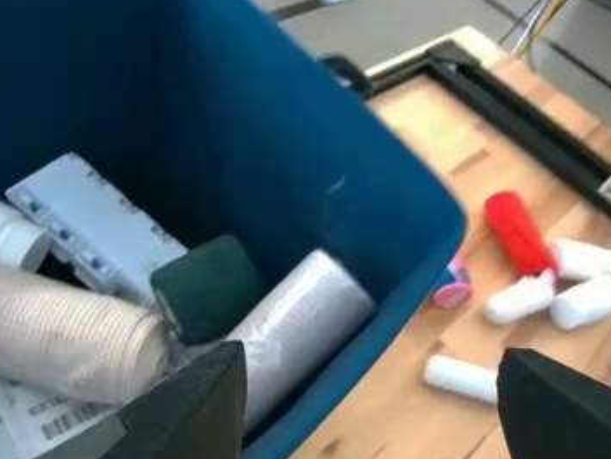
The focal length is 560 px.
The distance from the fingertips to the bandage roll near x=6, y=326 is 25.7cm.
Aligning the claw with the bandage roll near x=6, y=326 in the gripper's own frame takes 17.8cm to the left and 7.4cm down.
